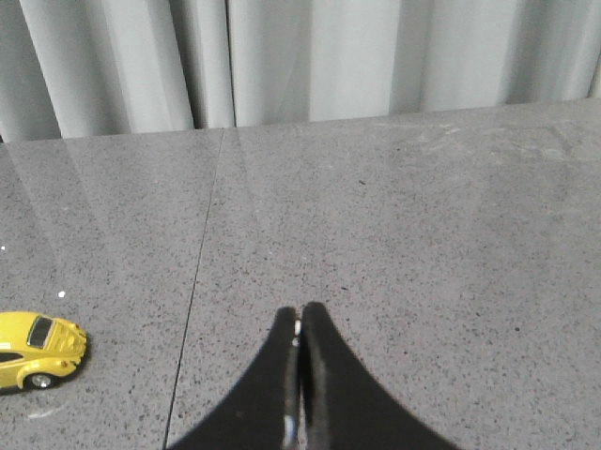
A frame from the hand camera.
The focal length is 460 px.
**From the wrist camera, does the car show up left or right of the gripper?**
left

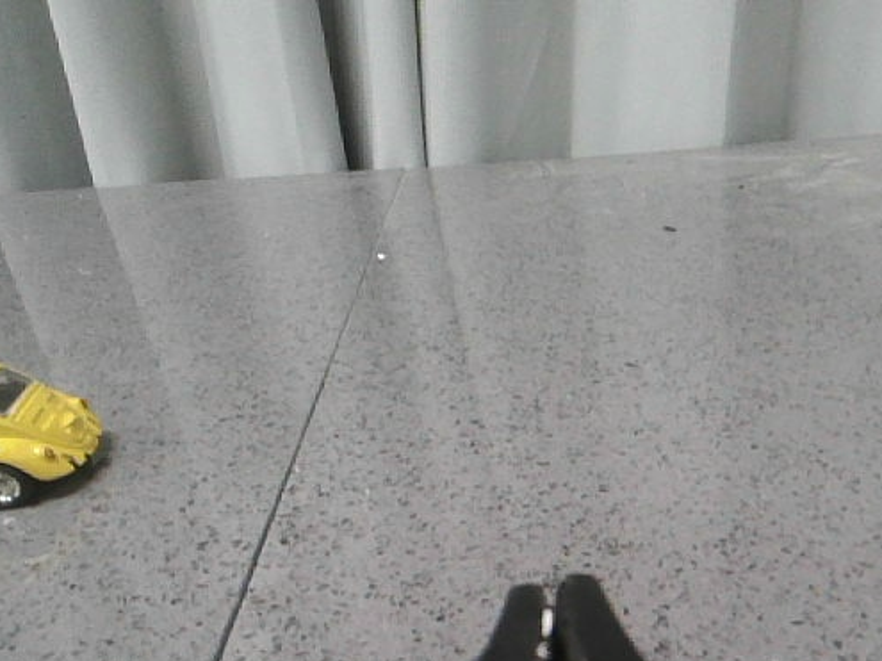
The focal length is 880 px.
**From the wrist camera, does the car show up left or right of the gripper?**
left

